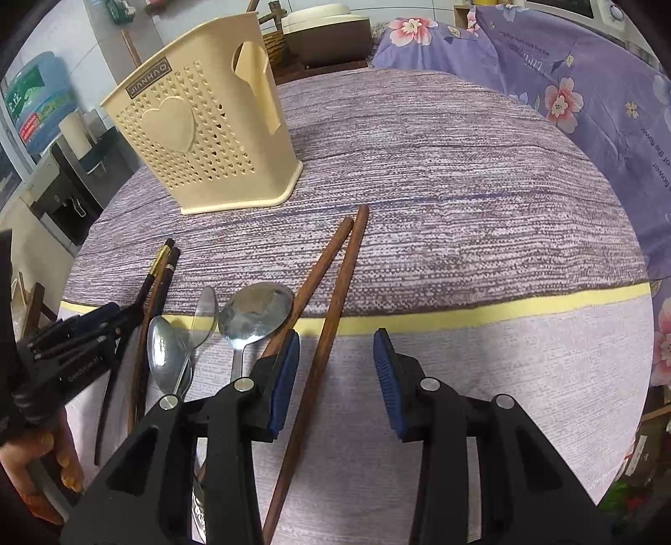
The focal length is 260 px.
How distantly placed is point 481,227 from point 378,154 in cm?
11.6

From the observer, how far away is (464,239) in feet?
0.489

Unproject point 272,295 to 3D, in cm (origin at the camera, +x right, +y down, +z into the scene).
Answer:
(-3.7, 1.4, 14.7)

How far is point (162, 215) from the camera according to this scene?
0.817ft

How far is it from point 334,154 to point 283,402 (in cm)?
21.9

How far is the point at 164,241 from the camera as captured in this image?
21.9 cm

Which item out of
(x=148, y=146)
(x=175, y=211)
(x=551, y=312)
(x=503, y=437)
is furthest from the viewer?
(x=175, y=211)

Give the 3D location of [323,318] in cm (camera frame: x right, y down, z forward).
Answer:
(-0.7, 2.7, 14.2)

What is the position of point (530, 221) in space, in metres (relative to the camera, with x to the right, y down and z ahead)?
(0.138, -0.035, 0.142)

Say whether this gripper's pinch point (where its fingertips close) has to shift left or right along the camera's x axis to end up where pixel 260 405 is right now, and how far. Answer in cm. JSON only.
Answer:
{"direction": "left", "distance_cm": 2.6}

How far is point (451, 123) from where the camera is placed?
232mm

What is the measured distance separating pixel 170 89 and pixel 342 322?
188 mm

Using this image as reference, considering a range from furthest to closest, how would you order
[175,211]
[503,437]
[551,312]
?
[175,211] → [551,312] → [503,437]

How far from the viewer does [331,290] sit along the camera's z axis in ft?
0.494

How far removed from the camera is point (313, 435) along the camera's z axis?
0.107m

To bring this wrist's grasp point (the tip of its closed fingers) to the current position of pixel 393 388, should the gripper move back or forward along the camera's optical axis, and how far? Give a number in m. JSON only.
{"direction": "back", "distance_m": 0.049}

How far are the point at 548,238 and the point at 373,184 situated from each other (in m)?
0.141

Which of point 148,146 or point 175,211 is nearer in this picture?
point 148,146

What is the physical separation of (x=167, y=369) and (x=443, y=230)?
7.81 inches

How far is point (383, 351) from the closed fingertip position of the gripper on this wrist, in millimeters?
34

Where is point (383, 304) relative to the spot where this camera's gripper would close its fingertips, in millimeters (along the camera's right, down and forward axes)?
(25, -18, 9)

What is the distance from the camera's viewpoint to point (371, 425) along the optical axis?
10.5cm

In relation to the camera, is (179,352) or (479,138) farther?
(479,138)

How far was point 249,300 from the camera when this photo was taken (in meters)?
0.144

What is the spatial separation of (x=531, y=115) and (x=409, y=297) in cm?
33.2

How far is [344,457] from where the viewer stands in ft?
0.321

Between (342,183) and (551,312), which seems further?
(342,183)
